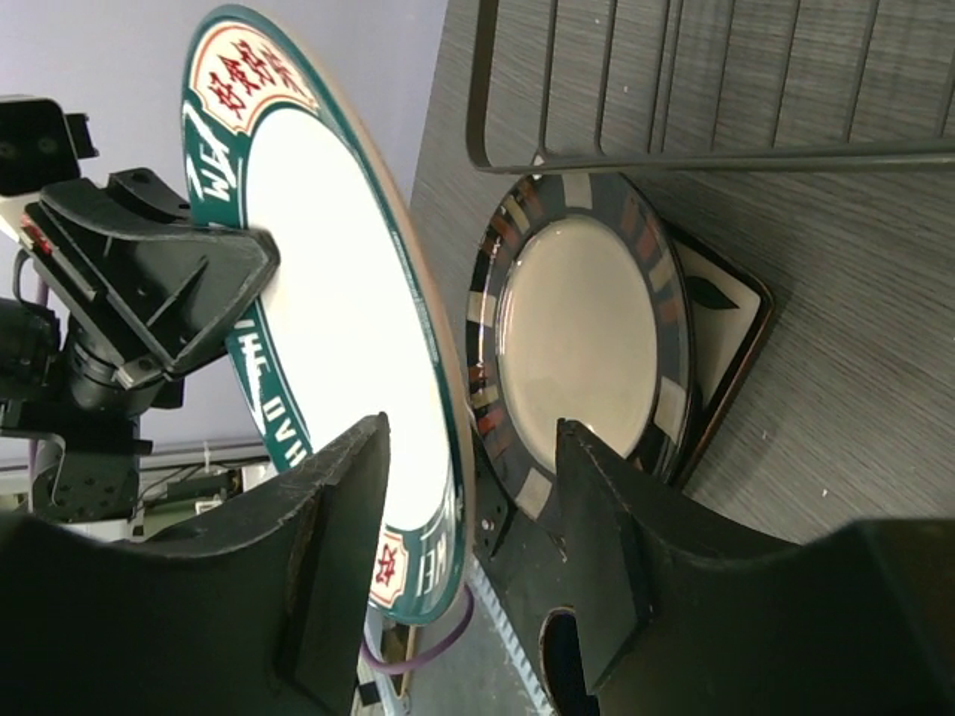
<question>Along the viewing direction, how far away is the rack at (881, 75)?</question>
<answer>216 mm</answer>
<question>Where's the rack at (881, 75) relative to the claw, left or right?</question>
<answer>Right</answer>
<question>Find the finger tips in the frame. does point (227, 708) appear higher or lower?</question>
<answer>Lower</answer>
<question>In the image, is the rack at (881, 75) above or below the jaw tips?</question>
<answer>Above</answer>
